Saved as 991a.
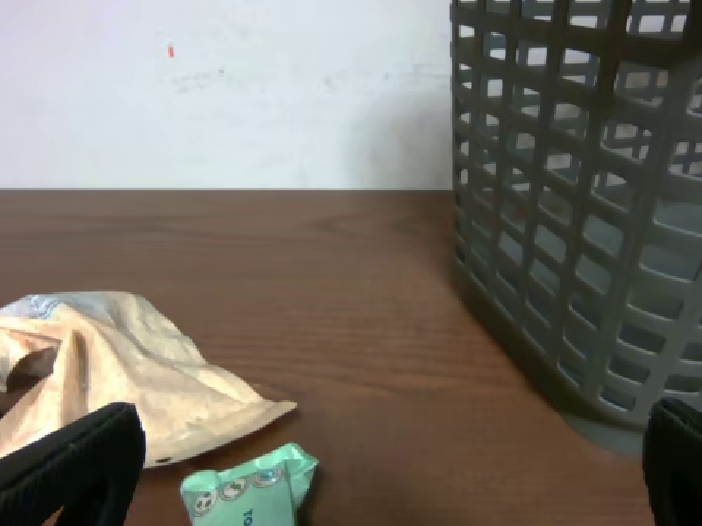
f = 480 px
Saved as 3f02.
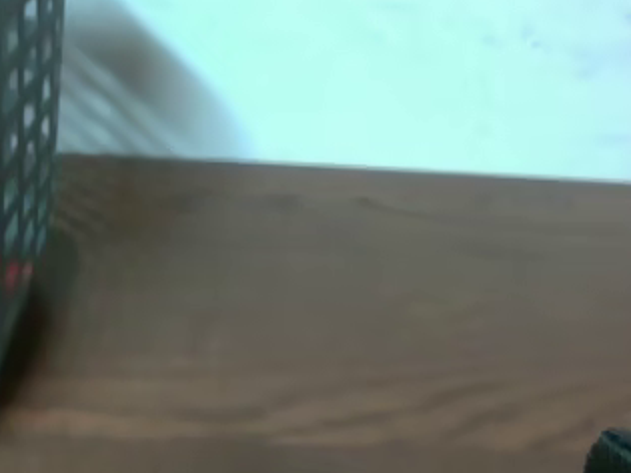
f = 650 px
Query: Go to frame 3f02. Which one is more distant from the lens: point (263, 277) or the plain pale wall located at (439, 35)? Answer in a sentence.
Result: Of point (263, 277) and the plain pale wall located at (439, 35), the more remote from the camera is the plain pale wall located at (439, 35).
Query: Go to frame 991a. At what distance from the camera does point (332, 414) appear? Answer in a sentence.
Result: Looking through the camera, point (332, 414) is about 310 mm away.
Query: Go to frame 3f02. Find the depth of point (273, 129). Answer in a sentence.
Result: The depth of point (273, 129) is 621 mm.
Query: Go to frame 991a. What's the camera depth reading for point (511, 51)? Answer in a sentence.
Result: Judging by eye, point (511, 51) is 249 mm from the camera.
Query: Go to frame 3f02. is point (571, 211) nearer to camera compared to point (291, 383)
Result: No
